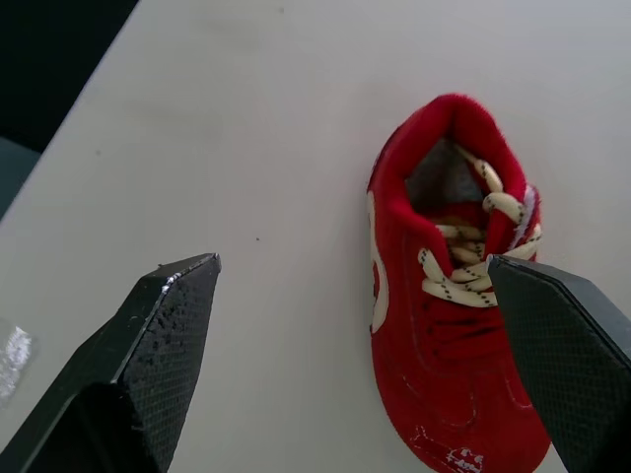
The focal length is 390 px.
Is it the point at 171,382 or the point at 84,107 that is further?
the point at 84,107

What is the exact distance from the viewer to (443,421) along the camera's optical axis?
5.89 inches

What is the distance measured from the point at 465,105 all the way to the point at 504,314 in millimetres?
91

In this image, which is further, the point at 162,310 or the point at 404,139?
the point at 404,139

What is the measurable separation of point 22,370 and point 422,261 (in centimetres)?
18.2

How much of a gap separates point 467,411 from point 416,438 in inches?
0.96

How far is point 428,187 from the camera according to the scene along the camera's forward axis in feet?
0.554

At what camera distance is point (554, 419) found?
73mm

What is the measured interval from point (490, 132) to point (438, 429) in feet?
0.385

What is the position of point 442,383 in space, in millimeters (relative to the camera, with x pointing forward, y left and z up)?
(149, -48, -55)

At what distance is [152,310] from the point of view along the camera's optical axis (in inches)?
2.61

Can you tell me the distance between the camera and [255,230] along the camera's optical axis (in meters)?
0.187

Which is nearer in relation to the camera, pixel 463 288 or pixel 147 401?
pixel 147 401

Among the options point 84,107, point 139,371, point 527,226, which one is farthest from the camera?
point 84,107

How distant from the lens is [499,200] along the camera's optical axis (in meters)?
0.142

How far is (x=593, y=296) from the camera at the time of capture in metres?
0.070

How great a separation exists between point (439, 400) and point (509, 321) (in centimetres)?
7.3

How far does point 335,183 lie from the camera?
190 mm

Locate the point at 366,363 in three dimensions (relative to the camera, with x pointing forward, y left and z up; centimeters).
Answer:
(17.4, -2.2, -5.5)

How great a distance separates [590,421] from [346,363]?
118 millimetres

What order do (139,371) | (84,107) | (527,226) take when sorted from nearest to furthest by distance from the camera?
1. (139,371)
2. (527,226)
3. (84,107)

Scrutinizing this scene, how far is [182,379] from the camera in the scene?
77 millimetres

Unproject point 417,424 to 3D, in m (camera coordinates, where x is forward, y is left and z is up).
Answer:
(0.154, -0.040, -0.074)
